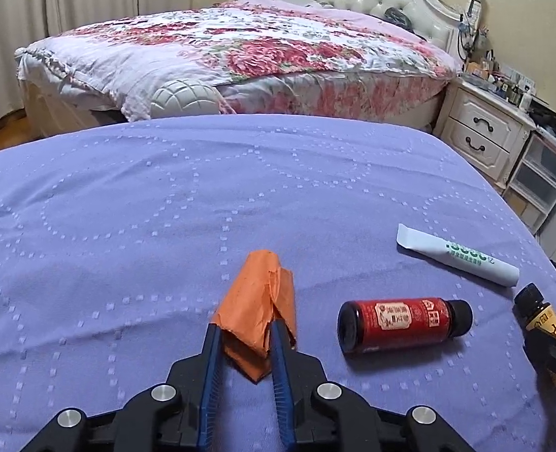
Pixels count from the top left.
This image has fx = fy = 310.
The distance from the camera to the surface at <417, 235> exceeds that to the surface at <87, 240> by 3 cm.
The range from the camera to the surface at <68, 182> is 20 cm.
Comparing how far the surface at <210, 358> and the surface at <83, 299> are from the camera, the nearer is the surface at <210, 358>.
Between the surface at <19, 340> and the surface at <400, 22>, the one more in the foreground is the surface at <19, 340>.
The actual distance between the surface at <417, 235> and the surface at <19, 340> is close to 24 cm.
